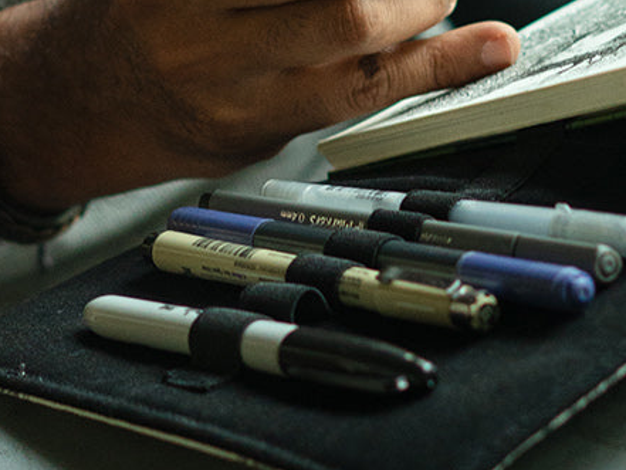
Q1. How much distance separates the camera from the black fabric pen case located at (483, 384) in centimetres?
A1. Roughly 45.9 cm.

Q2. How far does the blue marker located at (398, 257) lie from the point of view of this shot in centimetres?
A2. Roughly 50.0 cm.

